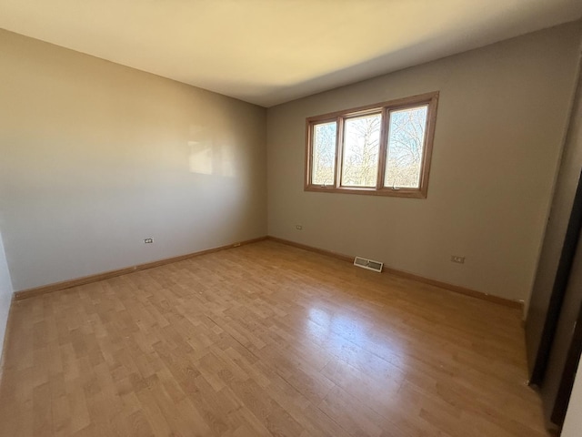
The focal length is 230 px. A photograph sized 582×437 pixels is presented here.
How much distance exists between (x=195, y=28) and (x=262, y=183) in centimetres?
285

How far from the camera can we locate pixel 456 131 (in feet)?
8.37

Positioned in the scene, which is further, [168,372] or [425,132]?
[425,132]

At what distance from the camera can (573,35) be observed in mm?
1936

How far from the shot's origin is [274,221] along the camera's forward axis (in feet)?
15.9

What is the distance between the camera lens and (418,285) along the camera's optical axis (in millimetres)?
2867

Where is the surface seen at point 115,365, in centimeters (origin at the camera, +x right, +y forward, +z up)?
(-123, 159, -103)

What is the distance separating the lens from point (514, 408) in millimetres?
1315

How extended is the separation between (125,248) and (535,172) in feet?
15.8

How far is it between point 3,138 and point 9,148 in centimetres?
10

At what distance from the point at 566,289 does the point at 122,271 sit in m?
4.28

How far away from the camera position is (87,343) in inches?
70.6

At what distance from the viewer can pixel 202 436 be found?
1.15 metres

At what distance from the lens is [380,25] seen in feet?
6.55

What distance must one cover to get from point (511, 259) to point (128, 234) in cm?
461

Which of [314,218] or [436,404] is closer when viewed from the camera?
[436,404]

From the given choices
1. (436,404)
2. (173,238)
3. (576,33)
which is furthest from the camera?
(173,238)

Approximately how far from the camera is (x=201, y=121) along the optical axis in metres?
3.65

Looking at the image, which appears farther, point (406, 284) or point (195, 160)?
point (195, 160)

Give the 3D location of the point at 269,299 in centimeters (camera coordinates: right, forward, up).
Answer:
(-24, 251, -90)

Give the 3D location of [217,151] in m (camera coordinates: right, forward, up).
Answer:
(-1.27, 3.93, 1.16)

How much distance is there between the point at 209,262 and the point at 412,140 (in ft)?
11.2

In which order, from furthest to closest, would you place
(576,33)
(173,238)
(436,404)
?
(173,238) > (576,33) > (436,404)
